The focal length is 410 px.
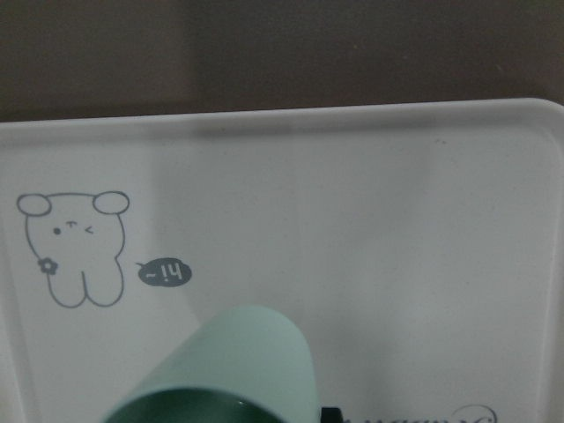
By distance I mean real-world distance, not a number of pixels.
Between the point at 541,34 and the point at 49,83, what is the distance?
0.761ft

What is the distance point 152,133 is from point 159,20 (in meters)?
0.052

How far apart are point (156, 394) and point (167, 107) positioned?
0.128m

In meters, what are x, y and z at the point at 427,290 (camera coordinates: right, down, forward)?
(0.074, 0.041, 0.207)

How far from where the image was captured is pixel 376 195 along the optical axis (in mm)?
198

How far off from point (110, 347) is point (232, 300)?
0.248 feet

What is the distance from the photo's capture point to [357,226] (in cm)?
20.2

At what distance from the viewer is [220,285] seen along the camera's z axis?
0.703ft

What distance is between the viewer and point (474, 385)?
0.707 feet

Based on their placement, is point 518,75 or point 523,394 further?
point 523,394

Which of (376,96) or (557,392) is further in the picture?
(557,392)

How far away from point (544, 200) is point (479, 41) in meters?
0.080

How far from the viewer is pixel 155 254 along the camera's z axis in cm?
21.3

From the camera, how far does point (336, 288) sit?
210 mm

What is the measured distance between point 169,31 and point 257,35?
0.137ft

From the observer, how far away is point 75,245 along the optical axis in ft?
0.702

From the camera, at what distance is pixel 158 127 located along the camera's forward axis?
0.643ft

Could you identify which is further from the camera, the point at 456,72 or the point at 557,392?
the point at 557,392

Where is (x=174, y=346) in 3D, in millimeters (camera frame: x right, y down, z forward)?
(-59, 75, 223)

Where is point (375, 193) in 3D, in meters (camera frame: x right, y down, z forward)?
(0.046, -0.008, 0.198)

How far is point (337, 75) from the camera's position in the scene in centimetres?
19.0
